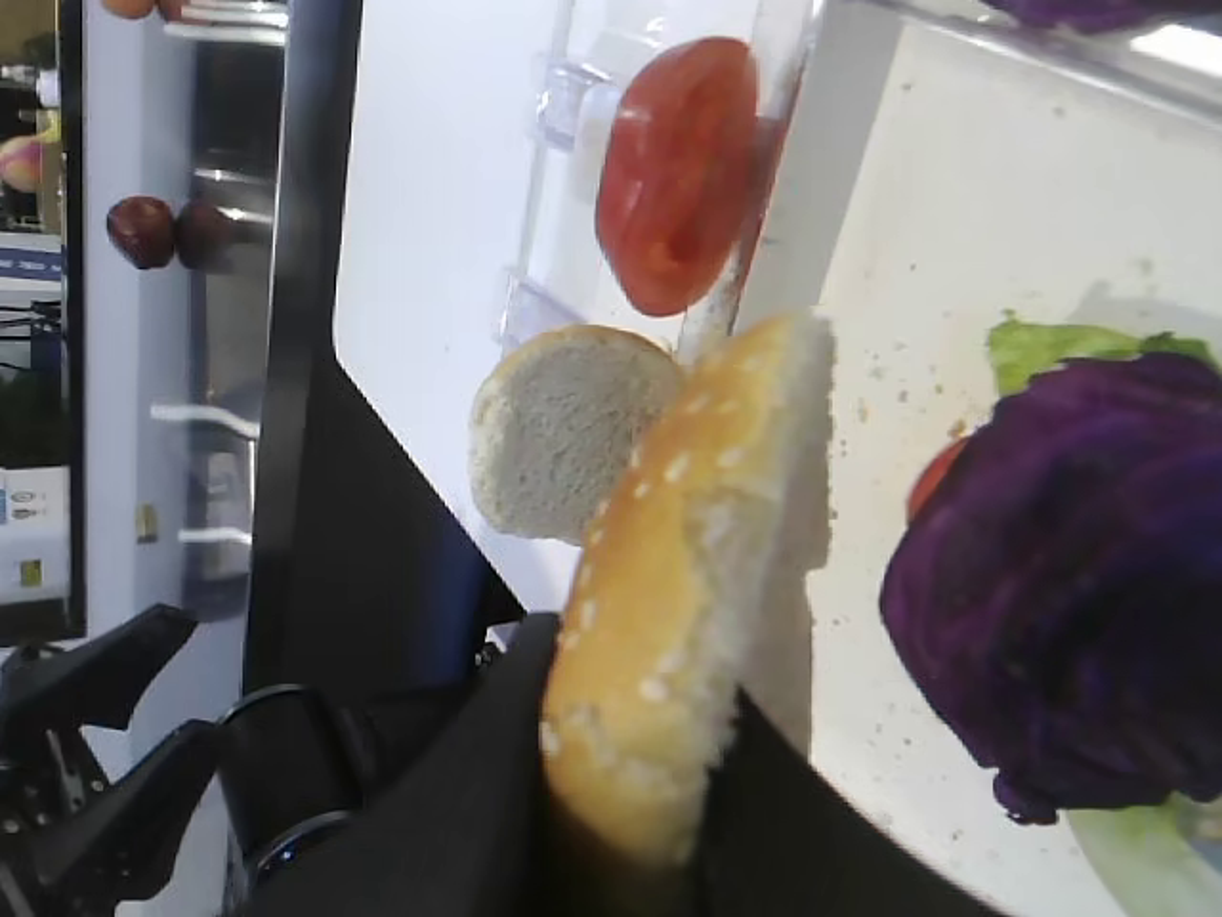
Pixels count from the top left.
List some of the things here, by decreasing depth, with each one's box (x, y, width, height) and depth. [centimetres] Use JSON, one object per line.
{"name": "dark red fruit", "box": [107, 195, 69, 74], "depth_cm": 103.8}
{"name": "white bread slice", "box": [470, 325, 212, 219], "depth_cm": 31.7}
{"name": "red tomato", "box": [596, 38, 162, 277], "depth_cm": 28.1}
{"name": "red tomato", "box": [907, 437, 61, 85], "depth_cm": 21.9}
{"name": "green lettuce", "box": [987, 317, 231, 78], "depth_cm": 20.7}
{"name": "green lettuce", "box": [1067, 797, 155, 120], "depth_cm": 19.4}
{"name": "purple cabbage", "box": [880, 353, 342, 470], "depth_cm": 17.8}

